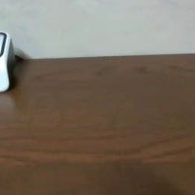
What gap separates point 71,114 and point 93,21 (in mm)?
257

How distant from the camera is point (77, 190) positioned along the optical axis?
0.939ft

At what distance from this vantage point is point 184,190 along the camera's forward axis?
28.2 cm

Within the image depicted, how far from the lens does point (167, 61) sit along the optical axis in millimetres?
578

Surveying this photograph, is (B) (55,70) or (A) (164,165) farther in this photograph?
(B) (55,70)

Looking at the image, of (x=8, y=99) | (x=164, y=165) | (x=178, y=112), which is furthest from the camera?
(x=8, y=99)

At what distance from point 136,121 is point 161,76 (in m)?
0.164

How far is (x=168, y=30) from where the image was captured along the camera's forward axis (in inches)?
22.62

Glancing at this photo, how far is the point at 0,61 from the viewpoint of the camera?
45.7cm

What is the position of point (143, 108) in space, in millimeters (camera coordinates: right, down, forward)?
(77, 19, 419)

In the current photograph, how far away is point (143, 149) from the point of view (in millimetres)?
340

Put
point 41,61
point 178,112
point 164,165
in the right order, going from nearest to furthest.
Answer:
point 164,165 < point 178,112 < point 41,61

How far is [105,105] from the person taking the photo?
1.424 feet

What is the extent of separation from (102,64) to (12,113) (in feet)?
0.802

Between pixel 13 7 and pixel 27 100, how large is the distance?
0.235m

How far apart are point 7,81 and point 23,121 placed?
0.358 feet

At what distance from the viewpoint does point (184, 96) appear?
17.60 inches

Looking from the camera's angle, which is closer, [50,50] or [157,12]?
[157,12]

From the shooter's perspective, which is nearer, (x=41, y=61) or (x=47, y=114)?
(x=47, y=114)

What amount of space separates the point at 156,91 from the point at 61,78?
19.9 cm

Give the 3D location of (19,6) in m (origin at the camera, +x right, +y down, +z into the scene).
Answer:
(-0.175, -0.205, 0.545)

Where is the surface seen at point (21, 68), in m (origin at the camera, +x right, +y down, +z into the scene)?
(-0.177, -0.067, 0.569)

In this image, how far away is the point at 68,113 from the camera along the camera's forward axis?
0.415m
